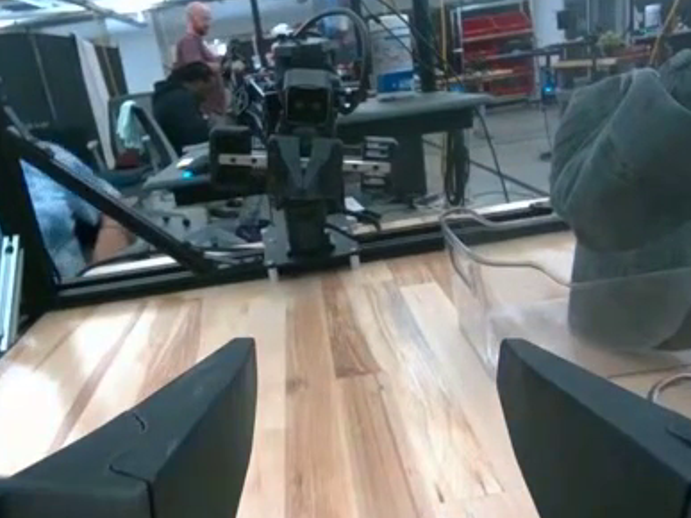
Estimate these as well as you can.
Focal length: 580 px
In the gripper's forward direction, the gap from the tips to the dark green hat at (x=679, y=184) measures 27.8 centimeters.
To grasp the dark green hat at (x=679, y=184), the jaws have to slide right.
